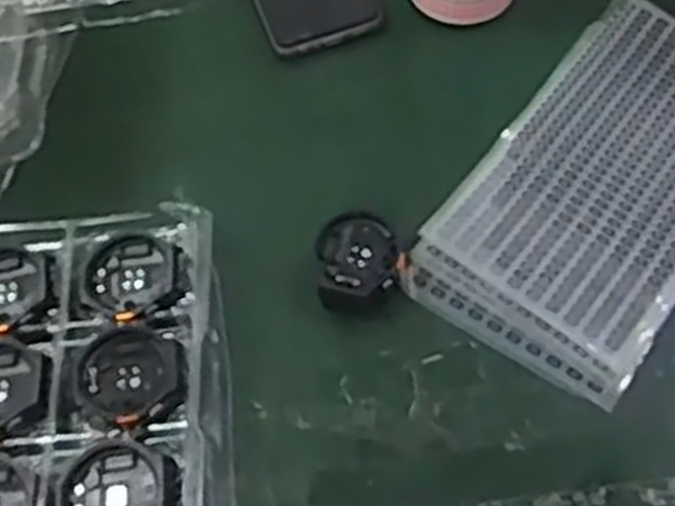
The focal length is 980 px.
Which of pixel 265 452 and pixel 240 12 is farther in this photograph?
pixel 240 12

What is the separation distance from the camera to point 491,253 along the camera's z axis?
0.539 metres

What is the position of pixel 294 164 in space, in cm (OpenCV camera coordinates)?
(-2.5, -5.3, 58.4)

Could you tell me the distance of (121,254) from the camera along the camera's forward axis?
1.752ft

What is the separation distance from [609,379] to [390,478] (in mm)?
122

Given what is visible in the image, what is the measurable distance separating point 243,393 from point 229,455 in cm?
3.2

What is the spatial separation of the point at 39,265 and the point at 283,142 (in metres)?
0.155

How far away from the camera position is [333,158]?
60.0 centimetres

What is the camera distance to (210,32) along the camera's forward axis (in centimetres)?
63.5

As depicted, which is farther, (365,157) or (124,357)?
(365,157)

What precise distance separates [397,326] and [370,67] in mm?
189

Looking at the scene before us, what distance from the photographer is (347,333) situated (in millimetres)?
530

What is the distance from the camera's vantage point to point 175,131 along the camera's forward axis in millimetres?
601

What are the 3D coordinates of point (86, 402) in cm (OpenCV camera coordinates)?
(-12.3, 7.3, 49.7)

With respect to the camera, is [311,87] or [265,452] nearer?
[265,452]

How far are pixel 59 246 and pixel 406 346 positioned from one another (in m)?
0.195

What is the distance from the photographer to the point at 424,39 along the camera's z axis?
0.655 metres

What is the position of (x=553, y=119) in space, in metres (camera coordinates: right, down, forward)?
(0.131, -0.081, 0.582)

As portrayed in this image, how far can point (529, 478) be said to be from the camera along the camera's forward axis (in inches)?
19.11

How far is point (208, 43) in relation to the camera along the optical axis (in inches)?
24.84

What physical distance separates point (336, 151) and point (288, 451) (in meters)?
0.191
